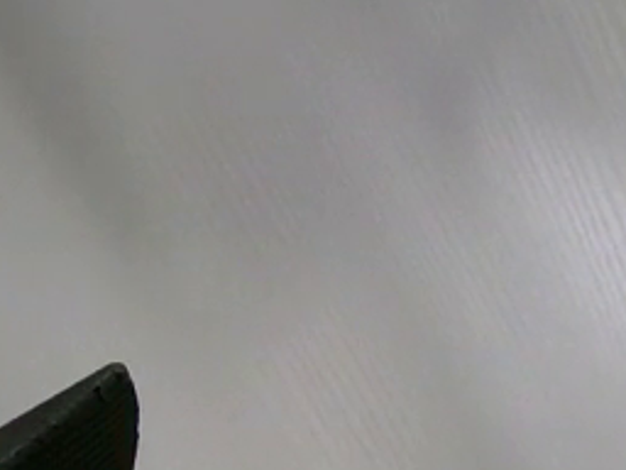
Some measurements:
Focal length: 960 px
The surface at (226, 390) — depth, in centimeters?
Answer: Roughly 36.7 cm.
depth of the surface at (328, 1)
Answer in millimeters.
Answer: Approximately 307 mm.
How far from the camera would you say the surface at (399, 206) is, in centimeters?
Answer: Looks like 32.2 cm.
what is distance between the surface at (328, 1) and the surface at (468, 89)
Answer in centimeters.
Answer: Close to 5.2 cm.
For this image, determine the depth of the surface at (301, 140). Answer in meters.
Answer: It's roughly 0.325 m from the lens.
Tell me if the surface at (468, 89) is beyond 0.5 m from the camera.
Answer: No
